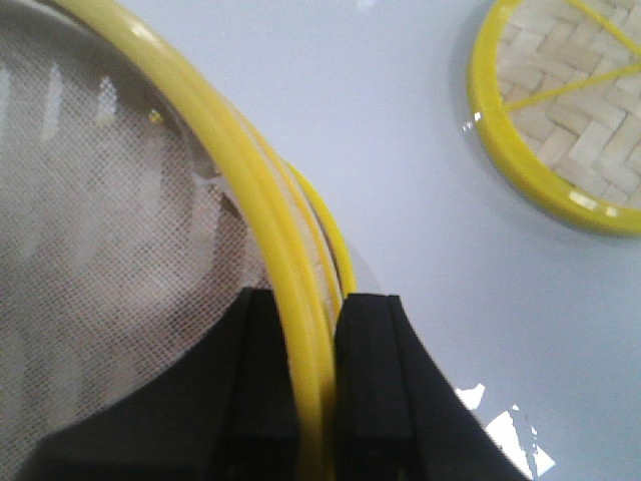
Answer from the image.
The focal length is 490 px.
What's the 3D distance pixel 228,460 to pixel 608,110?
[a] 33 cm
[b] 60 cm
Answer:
[a]
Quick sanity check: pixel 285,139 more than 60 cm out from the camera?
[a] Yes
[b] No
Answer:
[b]
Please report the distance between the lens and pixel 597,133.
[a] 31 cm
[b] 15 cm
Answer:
[a]
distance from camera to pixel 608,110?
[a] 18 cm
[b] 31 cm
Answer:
[b]
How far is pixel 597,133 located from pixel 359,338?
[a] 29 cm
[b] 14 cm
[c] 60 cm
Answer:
[a]
